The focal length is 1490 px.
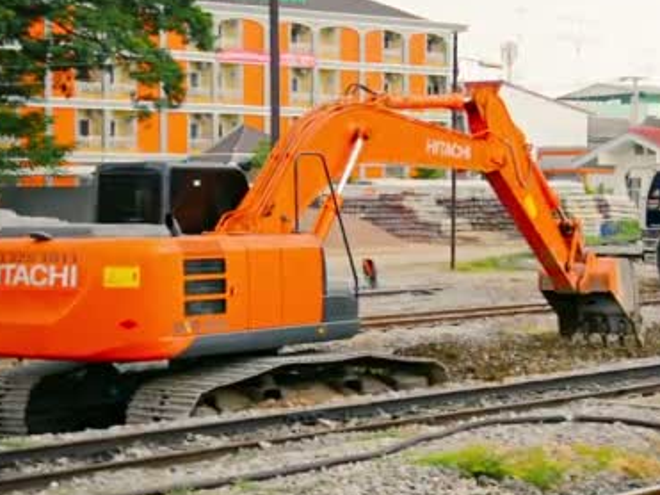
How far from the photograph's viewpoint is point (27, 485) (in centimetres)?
1092

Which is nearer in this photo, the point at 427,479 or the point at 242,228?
the point at 427,479

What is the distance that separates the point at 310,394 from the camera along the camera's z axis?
15.4m

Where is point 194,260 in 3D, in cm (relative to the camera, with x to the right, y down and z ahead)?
(-122, 12, 1353)

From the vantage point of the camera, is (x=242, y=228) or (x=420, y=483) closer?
(x=420, y=483)

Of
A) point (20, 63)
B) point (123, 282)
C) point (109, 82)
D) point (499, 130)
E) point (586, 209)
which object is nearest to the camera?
point (123, 282)

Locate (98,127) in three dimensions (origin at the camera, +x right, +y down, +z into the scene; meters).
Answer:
(-12.32, -6.40, 79.95)

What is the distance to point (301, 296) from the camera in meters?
14.6

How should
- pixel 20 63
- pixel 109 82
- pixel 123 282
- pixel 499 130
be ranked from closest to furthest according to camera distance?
pixel 123 282 < pixel 499 130 < pixel 20 63 < pixel 109 82

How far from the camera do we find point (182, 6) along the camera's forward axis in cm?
4784

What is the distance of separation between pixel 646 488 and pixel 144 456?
4004mm

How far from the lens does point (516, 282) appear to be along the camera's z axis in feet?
116

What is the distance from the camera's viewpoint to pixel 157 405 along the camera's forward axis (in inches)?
554

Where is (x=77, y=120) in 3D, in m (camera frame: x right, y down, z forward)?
(-13.33, -6.72, 79.24)

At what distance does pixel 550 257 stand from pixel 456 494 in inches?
369

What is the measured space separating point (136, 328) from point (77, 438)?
3.81 feet

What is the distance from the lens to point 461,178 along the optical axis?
249ft

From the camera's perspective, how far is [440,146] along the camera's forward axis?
17618 millimetres

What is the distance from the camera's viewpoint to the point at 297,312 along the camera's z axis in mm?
14615

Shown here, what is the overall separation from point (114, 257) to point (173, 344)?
0.96m

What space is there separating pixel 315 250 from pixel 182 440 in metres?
2.82

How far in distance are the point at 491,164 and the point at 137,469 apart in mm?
8313

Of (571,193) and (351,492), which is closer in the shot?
(351,492)
